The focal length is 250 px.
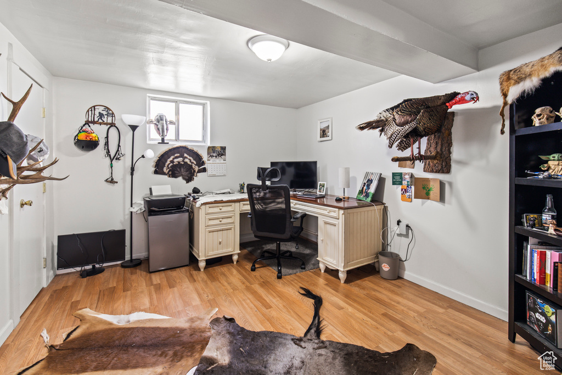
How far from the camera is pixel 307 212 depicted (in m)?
3.28

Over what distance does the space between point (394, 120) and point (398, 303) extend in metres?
1.75

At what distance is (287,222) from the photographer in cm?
291

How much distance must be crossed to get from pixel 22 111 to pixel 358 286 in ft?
11.5

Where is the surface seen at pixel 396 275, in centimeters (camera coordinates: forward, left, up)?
(290, -132, -101)

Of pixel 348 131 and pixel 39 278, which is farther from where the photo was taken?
pixel 348 131

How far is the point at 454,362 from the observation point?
5.37ft

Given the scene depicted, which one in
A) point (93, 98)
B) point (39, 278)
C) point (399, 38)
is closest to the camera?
point (399, 38)

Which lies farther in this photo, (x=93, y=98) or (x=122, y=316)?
(x=93, y=98)

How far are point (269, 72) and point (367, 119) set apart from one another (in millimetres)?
1393

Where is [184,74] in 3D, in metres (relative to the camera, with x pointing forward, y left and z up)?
(2.89, 1.10, 1.28)

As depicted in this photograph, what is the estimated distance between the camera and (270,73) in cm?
285

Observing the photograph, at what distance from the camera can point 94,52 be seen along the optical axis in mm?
2342

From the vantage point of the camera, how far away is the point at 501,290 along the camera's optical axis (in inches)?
83.7

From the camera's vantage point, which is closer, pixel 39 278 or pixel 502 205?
pixel 502 205

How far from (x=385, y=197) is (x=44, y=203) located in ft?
12.6

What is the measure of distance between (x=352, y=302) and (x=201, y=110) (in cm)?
338

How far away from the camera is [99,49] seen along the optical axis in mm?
2285

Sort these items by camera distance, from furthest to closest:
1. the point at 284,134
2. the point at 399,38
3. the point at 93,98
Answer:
the point at 284,134 → the point at 93,98 → the point at 399,38

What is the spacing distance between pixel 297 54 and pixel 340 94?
1.53 m

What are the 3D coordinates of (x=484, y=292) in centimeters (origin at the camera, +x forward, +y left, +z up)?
(224, -179, -93)

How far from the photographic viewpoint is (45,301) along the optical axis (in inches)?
94.2

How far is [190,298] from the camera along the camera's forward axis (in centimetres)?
247
